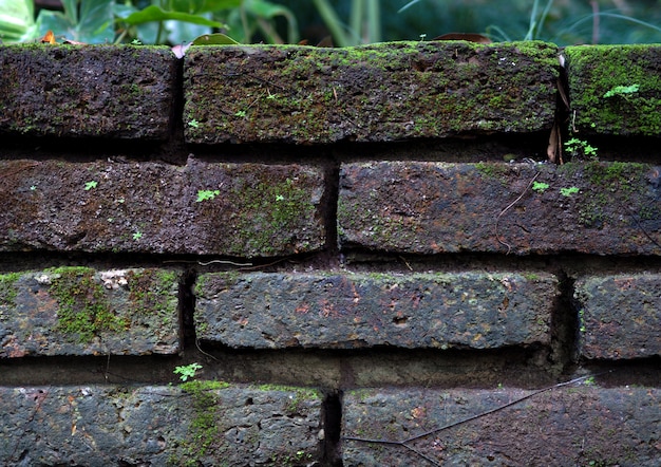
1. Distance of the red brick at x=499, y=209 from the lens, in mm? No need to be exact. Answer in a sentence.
I'd estimate 581 mm.
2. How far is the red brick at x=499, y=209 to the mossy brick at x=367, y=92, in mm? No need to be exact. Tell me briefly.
Roughly 106 mm.
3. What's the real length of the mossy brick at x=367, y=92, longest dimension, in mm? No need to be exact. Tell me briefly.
About 221 mm, I think.
